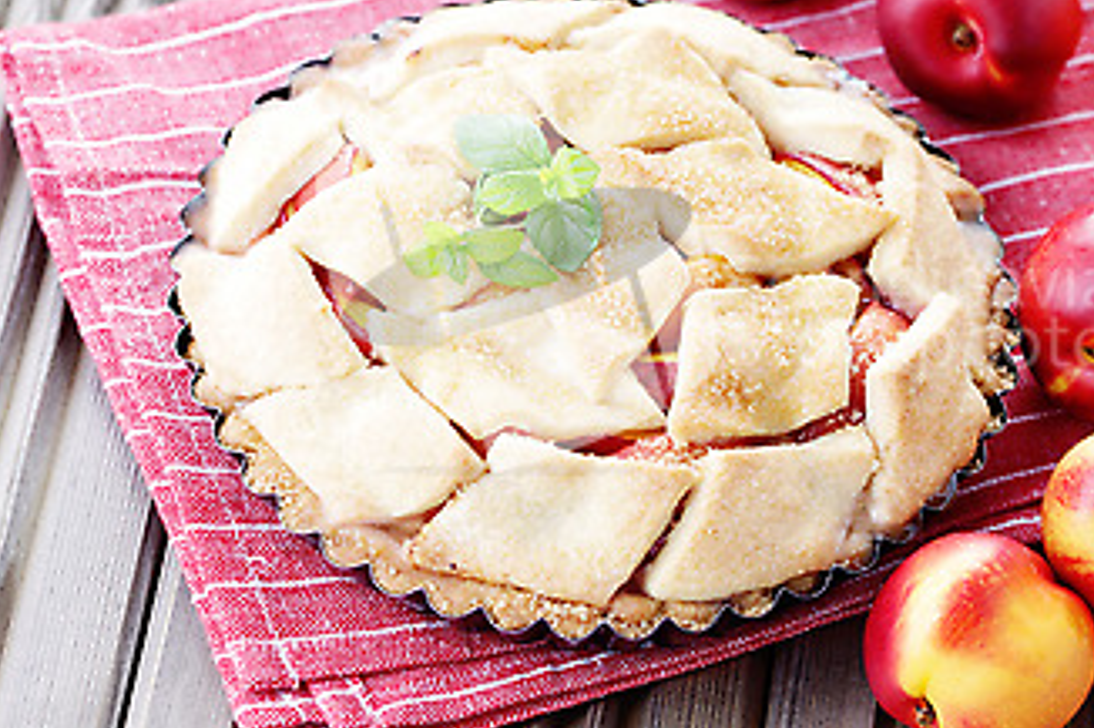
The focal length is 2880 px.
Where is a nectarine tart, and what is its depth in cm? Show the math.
Location: (588, 310)
Opposite edges: (172, 263), (1005, 357)
Apparent size = sqrt((1005 - 172)^2 + (357 - 263)^2) = 838 px
Physical size ≈ 24.5 cm
Distance from the camera = focal length * physical size / apparent size = 2880 * 24.5 / 838 = 84.2 cm
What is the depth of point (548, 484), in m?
0.820
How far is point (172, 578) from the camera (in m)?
0.880
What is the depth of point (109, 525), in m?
0.888
